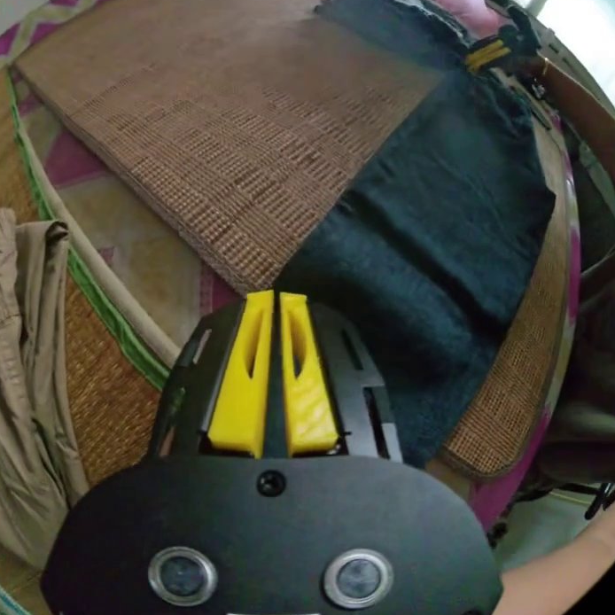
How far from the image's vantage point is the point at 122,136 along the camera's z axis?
0.235 metres

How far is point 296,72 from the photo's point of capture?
0.312 meters

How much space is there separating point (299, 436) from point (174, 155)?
327 mm

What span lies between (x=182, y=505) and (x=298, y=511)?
0.083 ft

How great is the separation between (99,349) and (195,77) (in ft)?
1.407

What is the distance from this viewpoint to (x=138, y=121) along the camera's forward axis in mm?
243

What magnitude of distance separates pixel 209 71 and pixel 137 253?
0.344m

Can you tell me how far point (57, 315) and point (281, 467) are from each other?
0.272 meters

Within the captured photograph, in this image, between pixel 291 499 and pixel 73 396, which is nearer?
pixel 291 499

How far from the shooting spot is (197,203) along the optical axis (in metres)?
0.239

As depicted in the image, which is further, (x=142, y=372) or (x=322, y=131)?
(x=322, y=131)

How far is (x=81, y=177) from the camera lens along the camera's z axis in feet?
0.731

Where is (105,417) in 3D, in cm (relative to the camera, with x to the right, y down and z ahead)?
(-18.8, 10.9, 17.6)

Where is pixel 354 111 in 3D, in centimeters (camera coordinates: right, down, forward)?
(8.1, -29.8, 31.2)

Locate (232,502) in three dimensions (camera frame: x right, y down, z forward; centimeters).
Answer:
(-1.5, 4.3, 4.4)

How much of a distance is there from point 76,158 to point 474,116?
0.711 meters

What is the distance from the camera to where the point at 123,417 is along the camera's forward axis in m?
0.181

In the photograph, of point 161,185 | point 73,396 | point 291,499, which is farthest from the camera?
point 161,185

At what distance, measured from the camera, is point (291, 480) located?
0.049m

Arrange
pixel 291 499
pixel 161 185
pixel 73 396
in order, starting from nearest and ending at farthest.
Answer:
pixel 291 499, pixel 73 396, pixel 161 185

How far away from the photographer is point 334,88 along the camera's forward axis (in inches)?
12.50

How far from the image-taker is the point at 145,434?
0.602 feet

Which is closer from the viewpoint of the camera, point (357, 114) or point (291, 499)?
point (291, 499)
